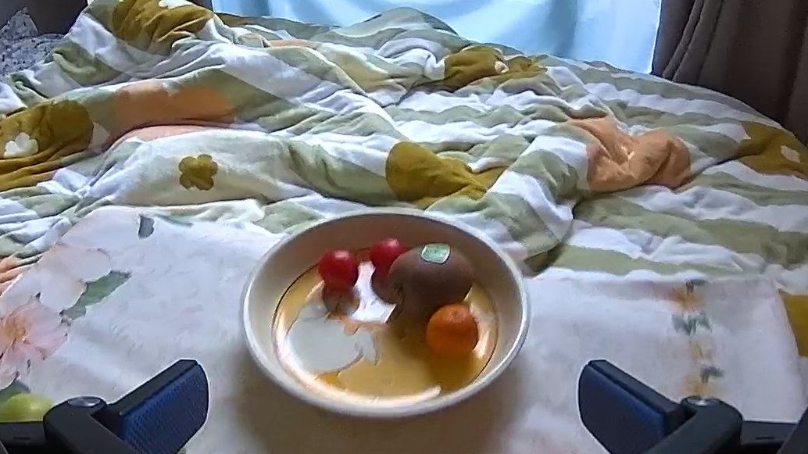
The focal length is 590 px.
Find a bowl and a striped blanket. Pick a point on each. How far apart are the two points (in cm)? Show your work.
Bowl: at (356, 232), depth ≈ 45.8 cm
Striped blanket: at (166, 105), depth ≈ 96.8 cm
Gap across the image ≈ 42.9 cm
Depth gap = 96.8 - 45.8 = 51.0 cm
Total distance = sqrt(gap across the image^2 + depth gap^2) = sqrt(42.9^2 + 51.0^2) = 66.6 cm
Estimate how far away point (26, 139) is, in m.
0.938
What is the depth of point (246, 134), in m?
0.897
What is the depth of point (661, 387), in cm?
35.6
